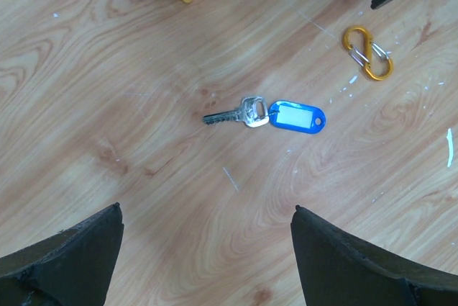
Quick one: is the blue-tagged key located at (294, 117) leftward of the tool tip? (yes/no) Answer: no
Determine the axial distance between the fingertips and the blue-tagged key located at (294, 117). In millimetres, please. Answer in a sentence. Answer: Looking down the gripper's axis, the fingertips are behind the blue-tagged key located at (294, 117) by 117 mm.
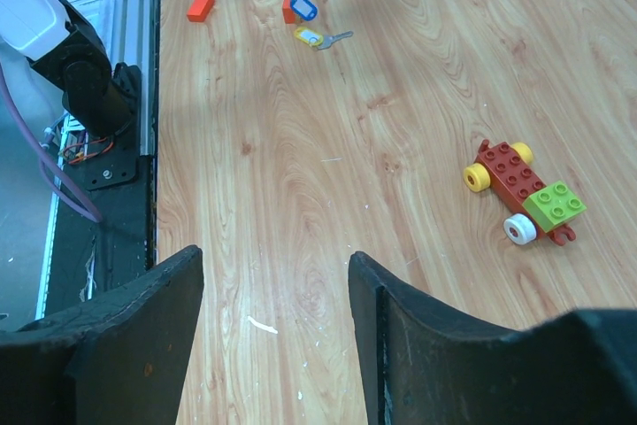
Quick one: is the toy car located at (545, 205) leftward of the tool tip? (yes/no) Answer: no
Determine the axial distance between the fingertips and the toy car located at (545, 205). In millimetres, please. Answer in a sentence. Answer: Looking down the gripper's axis, the fingertips are behind the toy car located at (545, 205) by 128 mm.
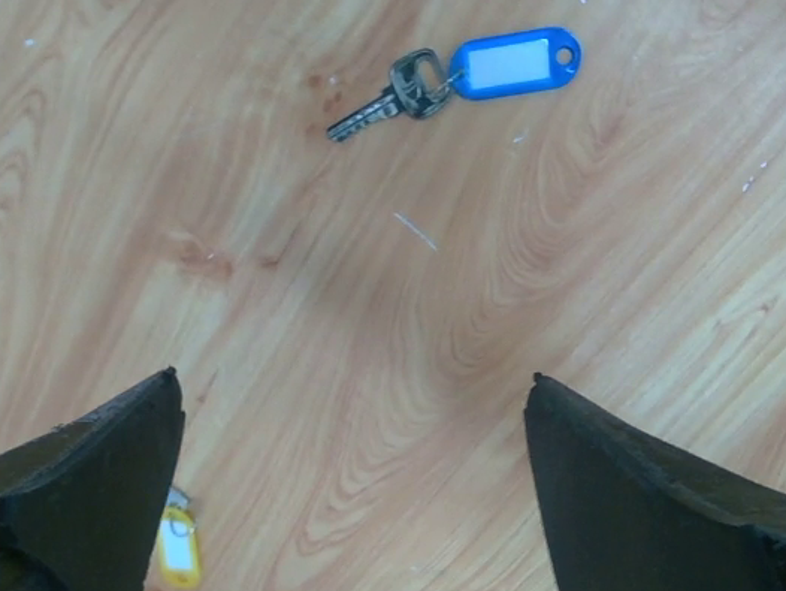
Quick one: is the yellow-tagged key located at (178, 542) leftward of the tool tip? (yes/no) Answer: yes
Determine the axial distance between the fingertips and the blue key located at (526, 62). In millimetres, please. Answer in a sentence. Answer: Looking down the gripper's axis, the fingertips are behind the blue key located at (526, 62) by 144 mm.
